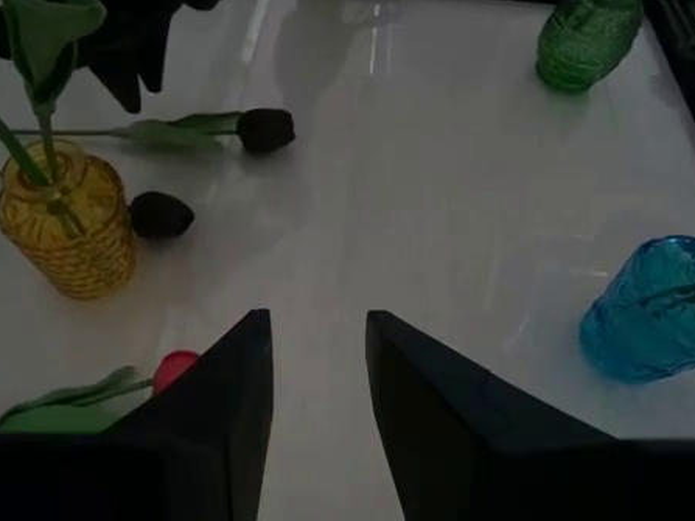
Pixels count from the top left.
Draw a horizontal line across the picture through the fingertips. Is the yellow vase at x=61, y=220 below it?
no
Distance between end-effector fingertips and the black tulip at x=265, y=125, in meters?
approximately 0.308 m
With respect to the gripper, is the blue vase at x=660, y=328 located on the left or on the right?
right
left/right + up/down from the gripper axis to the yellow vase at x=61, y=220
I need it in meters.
0.126 m to the left, 0.028 m down
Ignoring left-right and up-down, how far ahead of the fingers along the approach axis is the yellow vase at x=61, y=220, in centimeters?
approximately 16.3 cm
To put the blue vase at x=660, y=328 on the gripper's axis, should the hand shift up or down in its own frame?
down
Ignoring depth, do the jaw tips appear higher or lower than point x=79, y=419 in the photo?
higher
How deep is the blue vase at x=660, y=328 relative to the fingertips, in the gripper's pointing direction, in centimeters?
approximately 14.1 cm
